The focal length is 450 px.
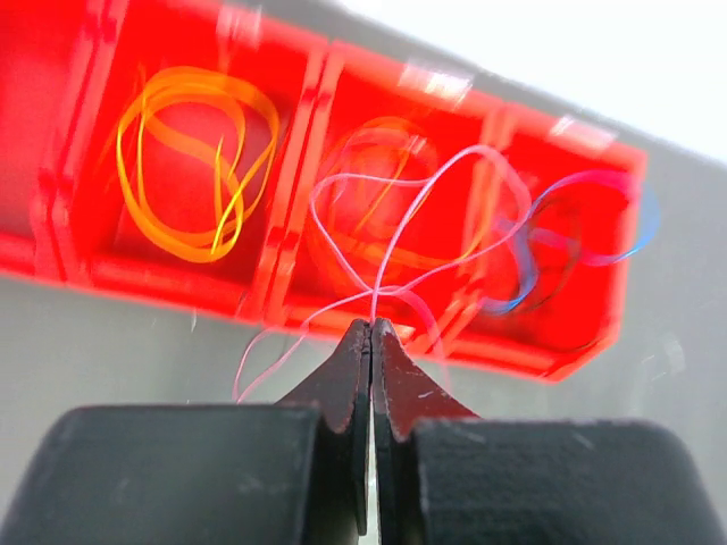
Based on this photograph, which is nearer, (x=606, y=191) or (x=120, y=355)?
(x=120, y=355)

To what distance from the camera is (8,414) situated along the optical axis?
29.1 cm

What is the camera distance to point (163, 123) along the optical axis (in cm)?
31.5

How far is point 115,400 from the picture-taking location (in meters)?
0.307

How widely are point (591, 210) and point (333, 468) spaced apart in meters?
0.350

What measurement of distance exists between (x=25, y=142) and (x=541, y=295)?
0.398m

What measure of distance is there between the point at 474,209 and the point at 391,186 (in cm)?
8.6

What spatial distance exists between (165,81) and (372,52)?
6.36 inches

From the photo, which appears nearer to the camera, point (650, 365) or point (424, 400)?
point (424, 400)

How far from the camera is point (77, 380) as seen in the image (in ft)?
0.990

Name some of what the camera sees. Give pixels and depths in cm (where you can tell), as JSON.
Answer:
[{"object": "orange-and-yellow cable", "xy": [193, 159]}, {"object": "red tray", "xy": [69, 244], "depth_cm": 24.7}, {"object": "thin pink cable", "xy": [377, 293]}]

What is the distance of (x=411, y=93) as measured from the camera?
0.289 m

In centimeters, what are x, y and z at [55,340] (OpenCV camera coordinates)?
(-21.4, 4.6, 29.9)

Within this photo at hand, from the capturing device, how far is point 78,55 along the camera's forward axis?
0.775 feet

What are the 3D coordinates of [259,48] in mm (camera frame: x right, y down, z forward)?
(-67, -137, 267)

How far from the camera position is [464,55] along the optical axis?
0.382 metres

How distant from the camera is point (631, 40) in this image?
1.192ft
